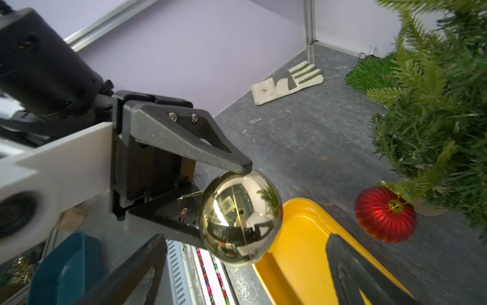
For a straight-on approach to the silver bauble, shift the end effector 0.3 cm left and 1.9 cm up.
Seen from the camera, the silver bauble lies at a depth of 9.1 cm.
